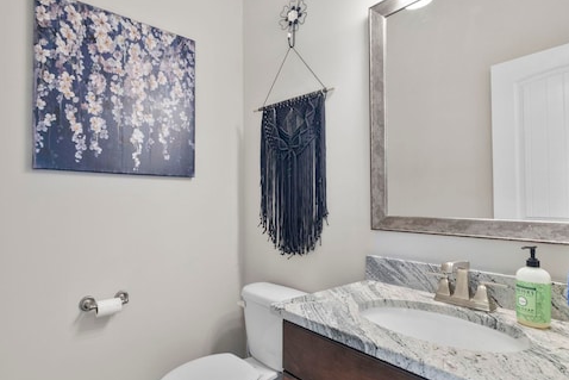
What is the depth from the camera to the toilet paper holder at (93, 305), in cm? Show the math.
Edge pixels: (78, 306), (129, 298)
Actual size across the line of sight ≈ 22.9 cm
Apparent size = √((129 − 78)² + (306 − 298)²) = 52 px
Focal length ≈ 330 px
Depth = focal length × actual size / apparent size = 330 × 22.9 / 52 = 145.3 cm
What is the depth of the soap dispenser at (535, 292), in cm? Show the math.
Edge pixels: (533, 245), (533, 328)
Actual size across the line of sight ≈ 21.0 cm
Apparent size = 328 − 245 = 83 px
Depth = focal length × actual size / apparent size = 330 × 21.0 / 83 = 83.5 cm
